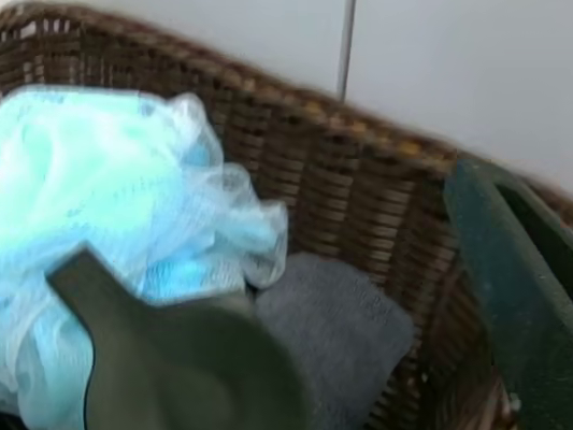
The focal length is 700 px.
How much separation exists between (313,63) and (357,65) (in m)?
0.020

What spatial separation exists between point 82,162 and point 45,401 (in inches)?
3.09

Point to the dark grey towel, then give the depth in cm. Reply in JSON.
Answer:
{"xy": [341, 331], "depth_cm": 24.7}

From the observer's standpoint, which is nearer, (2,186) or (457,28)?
(2,186)

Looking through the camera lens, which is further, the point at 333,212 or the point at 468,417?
the point at 333,212

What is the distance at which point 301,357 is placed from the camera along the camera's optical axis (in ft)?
0.774

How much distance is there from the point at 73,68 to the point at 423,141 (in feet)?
0.607

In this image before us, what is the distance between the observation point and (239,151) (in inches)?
11.83

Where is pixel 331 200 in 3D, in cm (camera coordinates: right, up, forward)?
(1.6, 0.6, 28.4)

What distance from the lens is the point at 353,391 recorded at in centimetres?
23.7

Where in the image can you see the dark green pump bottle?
(190, 406)

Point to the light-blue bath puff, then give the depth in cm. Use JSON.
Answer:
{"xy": [103, 181], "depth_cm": 22.4}

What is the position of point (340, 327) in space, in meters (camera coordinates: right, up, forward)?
(0.017, -0.039, 0.248)

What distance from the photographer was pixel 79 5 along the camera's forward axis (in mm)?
341

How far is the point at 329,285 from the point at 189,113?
3.17 inches

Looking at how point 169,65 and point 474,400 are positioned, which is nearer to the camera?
point 474,400

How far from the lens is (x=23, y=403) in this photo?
0.713ft

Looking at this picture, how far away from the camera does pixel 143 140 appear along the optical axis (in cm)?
23.5

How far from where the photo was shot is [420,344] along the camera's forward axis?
0.289m

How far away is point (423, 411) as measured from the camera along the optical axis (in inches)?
10.95
